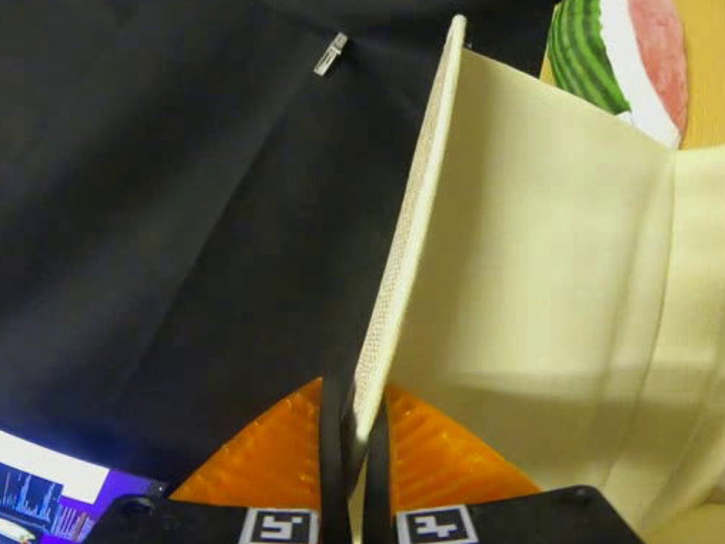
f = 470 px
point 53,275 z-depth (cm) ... 70.8
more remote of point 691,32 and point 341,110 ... point 341,110
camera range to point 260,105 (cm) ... 87.7
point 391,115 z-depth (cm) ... 99.2
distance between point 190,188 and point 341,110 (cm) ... 37.4
